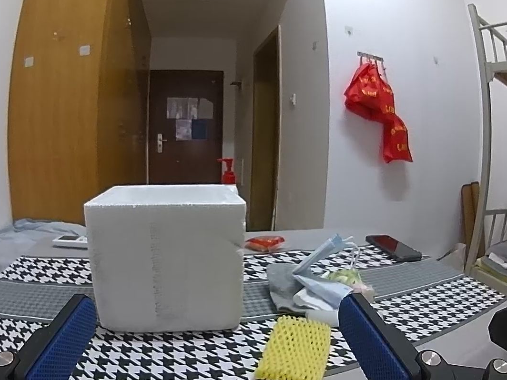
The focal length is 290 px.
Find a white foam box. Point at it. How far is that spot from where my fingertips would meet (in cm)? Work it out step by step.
Where the fingertips would meet: at (215, 286), depth ≈ 13.1 cm
White foam box: at (167, 255), depth ≈ 31.3 cm
Forward = object depth - fingertip depth = 31.3 - 13.1 = 18.2 cm
Right of the fingertips ≈ -5.3 cm
Down from the fingertips ≈ 1.4 cm
Straight-line distance = sqrt(forward^2 + right^2 + down^2) = sqrt(18.2^2 + (-5.3)^2 + 1.4^2) = 19.0 cm
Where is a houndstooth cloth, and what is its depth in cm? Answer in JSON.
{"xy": [167, 359], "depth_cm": 28.9}
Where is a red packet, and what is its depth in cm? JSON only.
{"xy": [264, 242], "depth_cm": 62.7}
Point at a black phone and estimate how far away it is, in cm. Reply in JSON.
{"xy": [393, 247], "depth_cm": 59.3}
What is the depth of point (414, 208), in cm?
167.8
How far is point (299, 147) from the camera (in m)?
1.92
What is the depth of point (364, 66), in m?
1.40
